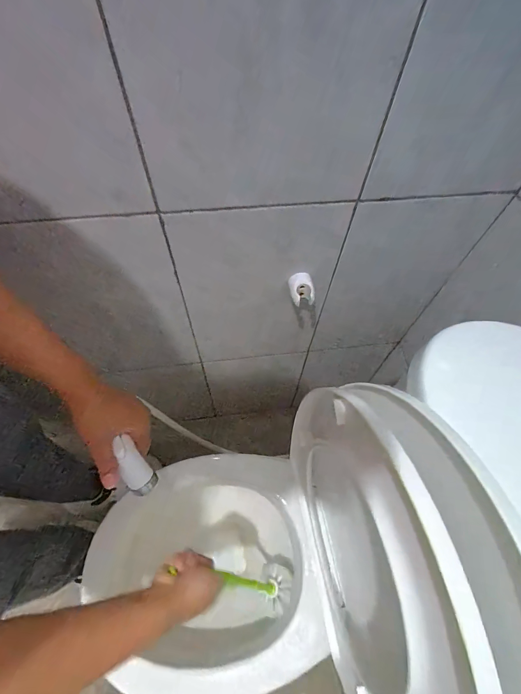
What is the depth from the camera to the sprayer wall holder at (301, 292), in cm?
51.8
